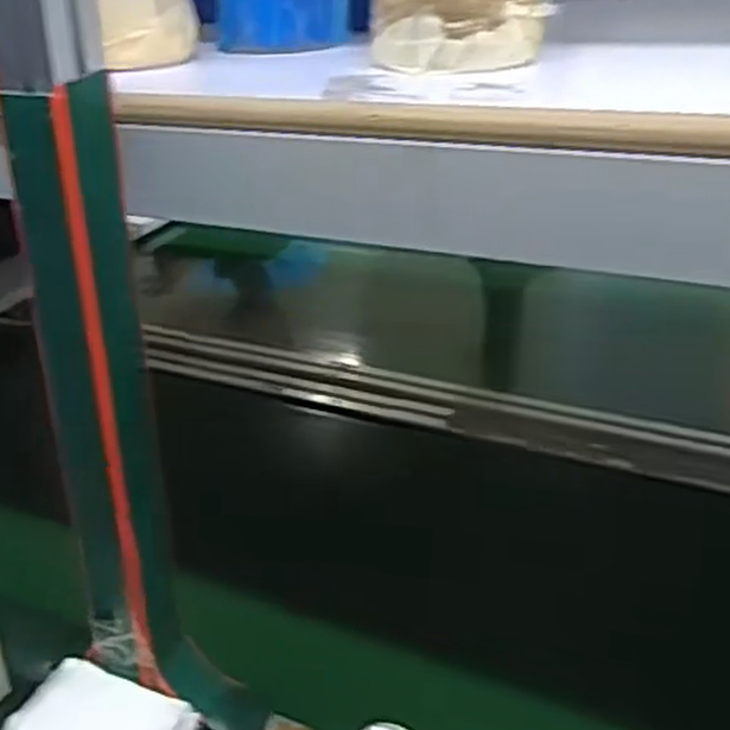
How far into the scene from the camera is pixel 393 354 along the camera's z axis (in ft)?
7.18

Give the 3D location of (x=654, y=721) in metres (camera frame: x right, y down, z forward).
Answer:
(0.253, 0.322, 0.859)

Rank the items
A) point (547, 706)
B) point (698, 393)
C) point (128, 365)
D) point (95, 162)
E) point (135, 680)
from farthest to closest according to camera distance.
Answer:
point (698, 393) > point (547, 706) > point (135, 680) > point (128, 365) > point (95, 162)

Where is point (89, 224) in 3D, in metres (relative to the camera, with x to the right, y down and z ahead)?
(-0.144, -0.073, 0.443)

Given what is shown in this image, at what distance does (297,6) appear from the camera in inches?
21.74

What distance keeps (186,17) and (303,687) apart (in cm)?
60.9

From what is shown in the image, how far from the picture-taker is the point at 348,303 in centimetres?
213.0

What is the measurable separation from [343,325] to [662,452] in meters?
1.32

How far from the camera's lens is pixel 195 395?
83.8 centimetres

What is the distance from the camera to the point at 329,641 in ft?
2.85

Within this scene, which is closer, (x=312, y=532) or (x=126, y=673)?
(x=126, y=673)

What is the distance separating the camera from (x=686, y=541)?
876mm

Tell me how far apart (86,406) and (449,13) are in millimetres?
282

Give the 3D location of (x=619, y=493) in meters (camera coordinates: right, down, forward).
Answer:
(0.233, 0.122, 0.898)

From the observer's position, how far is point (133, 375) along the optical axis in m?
0.50

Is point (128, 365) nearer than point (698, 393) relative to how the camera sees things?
Yes

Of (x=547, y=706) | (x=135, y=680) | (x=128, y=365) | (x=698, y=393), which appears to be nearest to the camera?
(x=128, y=365)

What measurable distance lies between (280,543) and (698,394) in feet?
3.21

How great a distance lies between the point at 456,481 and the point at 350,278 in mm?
1235

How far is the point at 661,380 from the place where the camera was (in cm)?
163.2

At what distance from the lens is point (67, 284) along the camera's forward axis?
0.45 m

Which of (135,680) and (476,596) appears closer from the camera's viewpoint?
(135,680)

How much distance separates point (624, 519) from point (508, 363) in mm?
585
